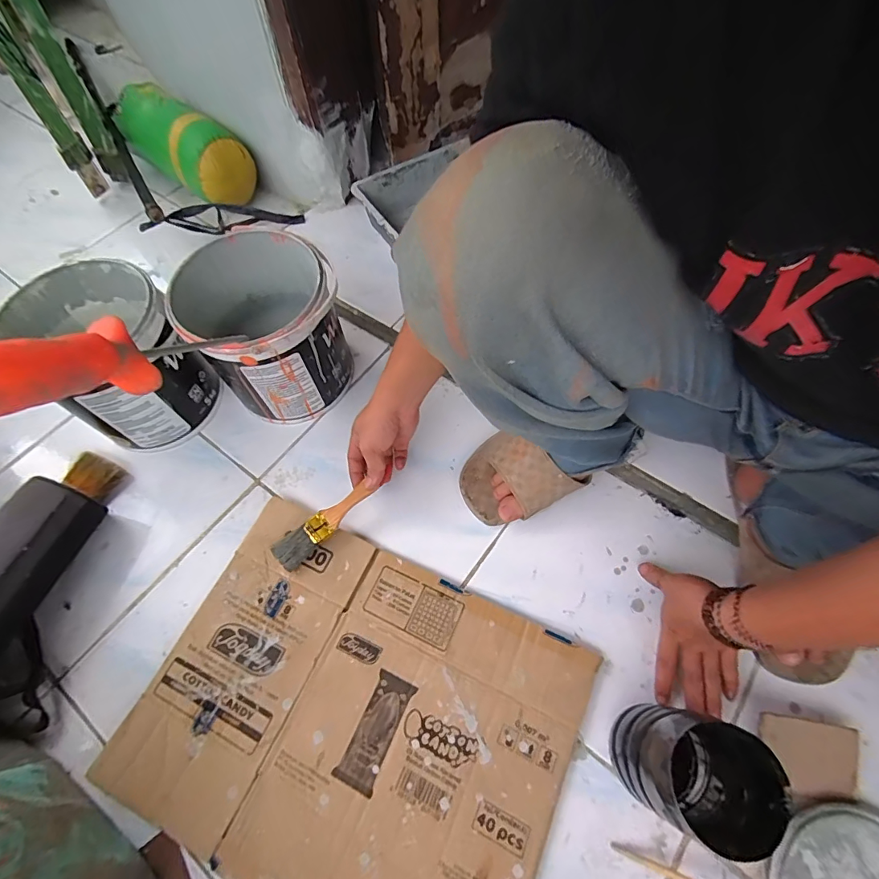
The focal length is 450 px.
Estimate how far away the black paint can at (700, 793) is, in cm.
38.6
